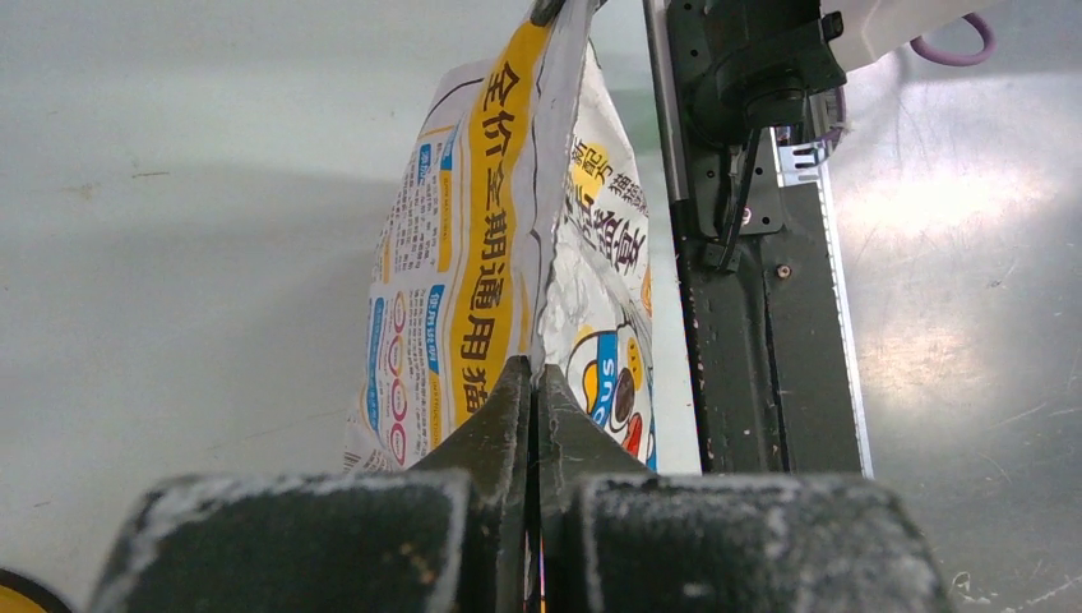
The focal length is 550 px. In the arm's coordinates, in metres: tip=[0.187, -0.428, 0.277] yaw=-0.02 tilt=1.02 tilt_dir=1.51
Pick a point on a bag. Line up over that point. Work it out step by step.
Bag: at (511, 243)
Going straight down, the gripper lands at: (514, 379)
Offset right in the image ≈ -0.007 m
Offset up in the image ≈ 0.039 m
Image right, in the arm's axes = (cos(yaw), sin(yaw)) = (cos(-0.02), sin(-0.02)) = (1.000, -0.020)
Image up, in the arm's axes = (-sin(yaw), cos(yaw)) = (0.020, 1.000)
Move = offset right × image right + offset up × image up = -0.007 × (1.000, -0.020) + 0.039 × (0.020, 1.000) = (-0.006, 0.039) m
Target = tip + move = (0.187, -0.428) + (-0.006, 0.039) = (0.181, -0.389) m
Distance to move = √((-0.006)² + 0.039²) = 0.039 m
Already lined up (within 0.02 m)? 0.039 ≥ 0.02, so no
